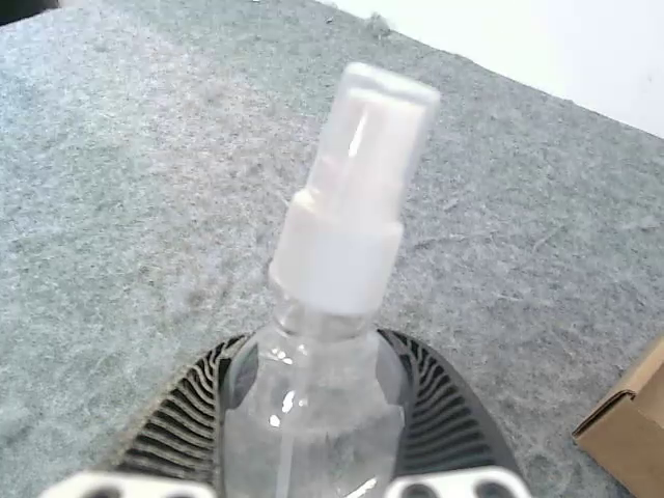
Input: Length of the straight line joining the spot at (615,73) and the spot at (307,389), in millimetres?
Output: ~428 millimetres
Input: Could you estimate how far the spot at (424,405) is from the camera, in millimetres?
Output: ~95 millimetres
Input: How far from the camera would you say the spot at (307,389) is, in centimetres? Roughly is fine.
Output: ~11 centimetres
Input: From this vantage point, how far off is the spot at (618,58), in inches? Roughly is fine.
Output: ~16 inches
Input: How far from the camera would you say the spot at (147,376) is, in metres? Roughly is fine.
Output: ~0.23 metres
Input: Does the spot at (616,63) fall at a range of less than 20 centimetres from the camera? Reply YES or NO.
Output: NO
